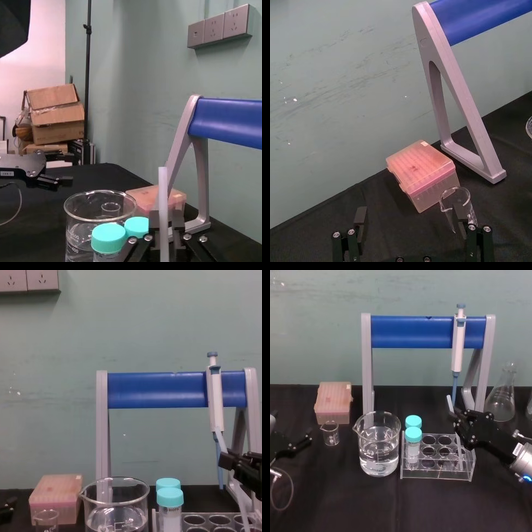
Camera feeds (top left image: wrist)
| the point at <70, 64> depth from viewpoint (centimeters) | 251.6 |
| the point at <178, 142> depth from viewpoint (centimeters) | 40.0 |
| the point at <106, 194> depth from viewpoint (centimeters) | 34.7 |
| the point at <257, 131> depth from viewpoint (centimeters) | 29.5 |
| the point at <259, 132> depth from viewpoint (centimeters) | 29.3 |
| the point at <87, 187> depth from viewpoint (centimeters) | 65.8 |
